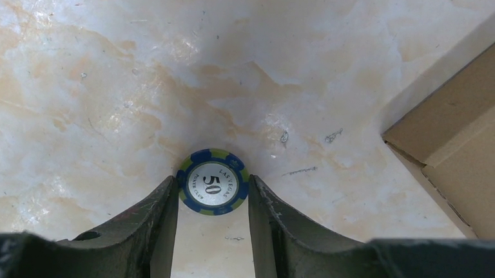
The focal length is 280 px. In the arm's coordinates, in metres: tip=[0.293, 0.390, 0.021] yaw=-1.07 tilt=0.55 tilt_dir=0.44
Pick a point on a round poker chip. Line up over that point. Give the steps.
Round poker chip: pixel (213, 173)
Where the gripper would land: (214, 181)
Error right in the picture: about -0.001 m
Error up in the picture: about 0.006 m
Picture right, in the arm's axes = (cos(yaw), sin(yaw)) = (cos(-1.07), sin(-1.07)) = (0.480, -0.877)
Picture up, in the arm's axes = (-sin(yaw), cos(yaw)) = (0.877, 0.480)
Move = error right * picture right + error up * picture up = -0.001 * (0.480, -0.877) + 0.006 * (0.877, 0.480) = (0.005, 0.004) m
New position = tip + move = (0.293, 0.390) + (0.005, 0.004) = (0.298, 0.394) m
Length of the move = sqrt(0.005^2 + 0.004^2) = 0.006 m
Lined up to begin with (within 0.02 m)? 0.006 < 0.02, so yes
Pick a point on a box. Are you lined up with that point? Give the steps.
Box: pixel (441, 139)
Where the gripper would land: (214, 181)
Error right in the picture: about 0.094 m
Error up in the picture: about 0.033 m
Picture right, in the arm's axes = (cos(yaw), sin(yaw)) = (cos(-1.07), sin(-1.07)) = (0.480, -0.877)
Picture up, in the arm's axes = (-sin(yaw), cos(yaw)) = (0.877, 0.480)
Move = error right * picture right + error up * picture up = 0.094 * (0.480, -0.877) + 0.033 * (0.877, 0.480) = (0.074, -0.067) m
New position = tip + move = (0.293, 0.390) + (0.074, -0.067) = (0.367, 0.323) m
Length of the move = sqrt(0.074^2 + (-0.067)^2) = 0.100 m
Lined up (within 0.02 m)? 0.100 >= 0.02, so no
